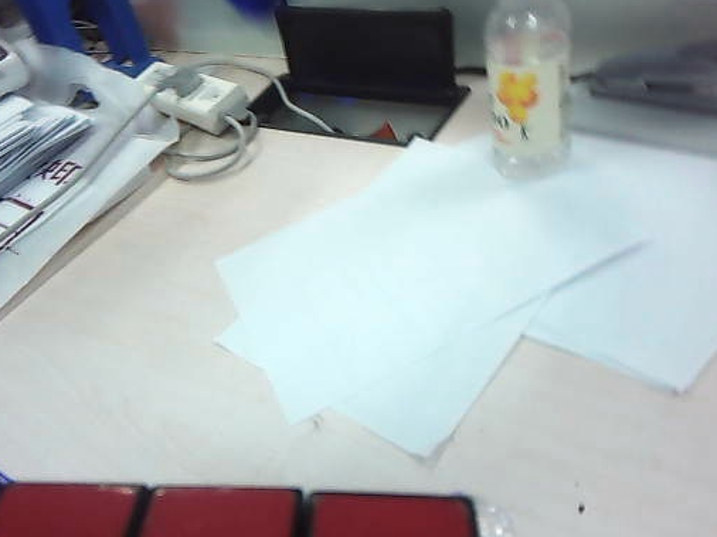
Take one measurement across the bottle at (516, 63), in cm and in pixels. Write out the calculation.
Real size ≈ 6.2 cm
Edges: (486, 63), (568, 63)
Apparent size = 568 - 486 = 82 px
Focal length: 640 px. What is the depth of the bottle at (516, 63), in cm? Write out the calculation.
Depth = focal length × real size / apparent size = 640 × 6.2 / 82 = 48.4 cm
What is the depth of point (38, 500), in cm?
8.1
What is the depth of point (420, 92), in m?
0.722
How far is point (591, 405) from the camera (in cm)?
40.1
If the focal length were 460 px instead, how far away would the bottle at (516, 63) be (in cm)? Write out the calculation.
Depth = focal length × real size / apparent size = 460 × 6.2 / 82 = 34.8 cm
